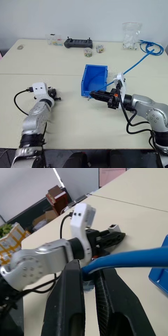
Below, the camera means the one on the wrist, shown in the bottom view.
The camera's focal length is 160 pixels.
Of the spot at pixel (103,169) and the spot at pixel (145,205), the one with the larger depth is the spot at pixel (103,169).
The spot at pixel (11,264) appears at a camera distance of 0.248 m.
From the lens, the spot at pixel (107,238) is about 0.324 m away.
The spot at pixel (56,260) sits 0.271 m from the camera.
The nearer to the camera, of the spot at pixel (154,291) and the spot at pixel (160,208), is the spot at pixel (154,291).
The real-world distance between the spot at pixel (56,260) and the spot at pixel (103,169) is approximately 0.931 m.
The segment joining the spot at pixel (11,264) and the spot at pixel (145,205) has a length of 0.356 m.
